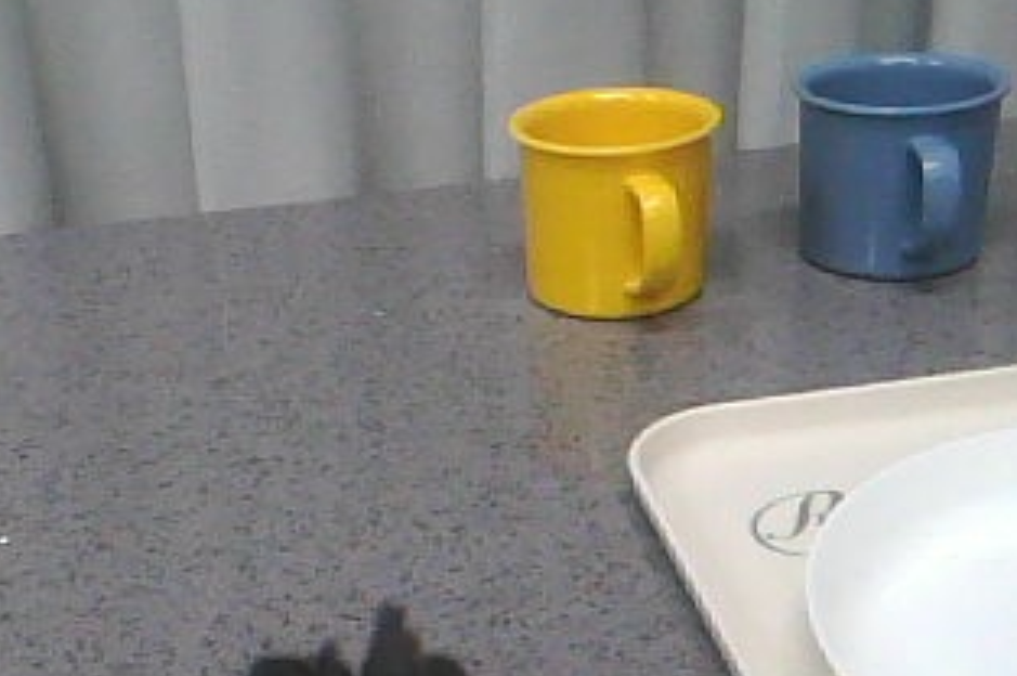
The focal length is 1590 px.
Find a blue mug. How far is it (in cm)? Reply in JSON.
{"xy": [898, 125], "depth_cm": 56.3}
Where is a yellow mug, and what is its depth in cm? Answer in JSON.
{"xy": [615, 157], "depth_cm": 54.8}
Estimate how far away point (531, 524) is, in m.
0.459
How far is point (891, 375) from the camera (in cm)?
52.8
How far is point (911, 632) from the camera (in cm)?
39.3
